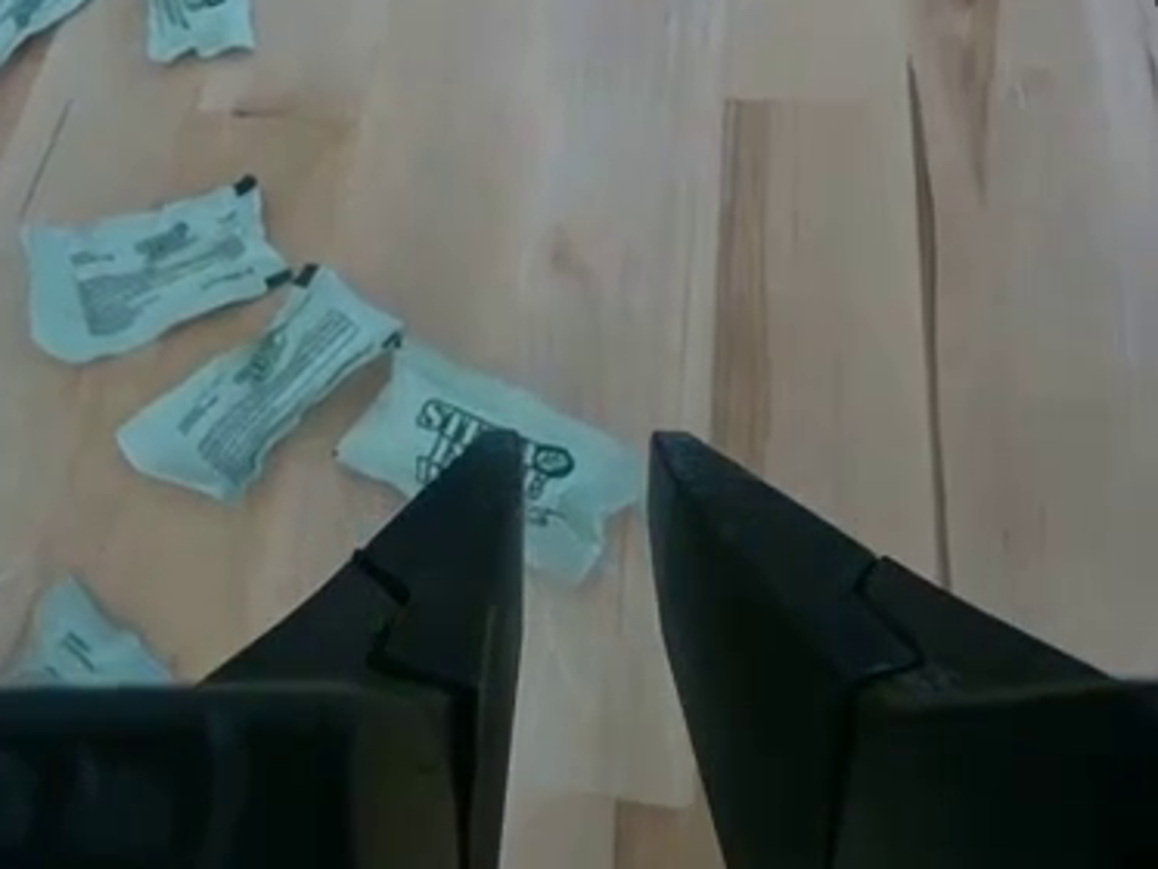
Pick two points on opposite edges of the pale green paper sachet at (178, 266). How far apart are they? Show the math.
Actual size ≈ 5.5 cm
Edges: (28, 301), (270, 246)
Size in pixels = √((270 − 28)² + (301 − 246)²) = 248 px
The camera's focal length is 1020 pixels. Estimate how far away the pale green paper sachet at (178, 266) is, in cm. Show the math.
Depth = focal length × actual size ÷ size in pixels = 1020 × 5.5 ÷ 248 = 22.6 cm
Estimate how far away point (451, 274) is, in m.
0.227
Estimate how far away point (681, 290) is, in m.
0.221
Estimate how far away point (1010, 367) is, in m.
0.207
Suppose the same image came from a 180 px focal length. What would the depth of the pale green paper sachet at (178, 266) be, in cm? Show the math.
Depth = focal length × actual size ÷ size in pixels = 180 × 5.5 ÷ 248 = 4.0 cm
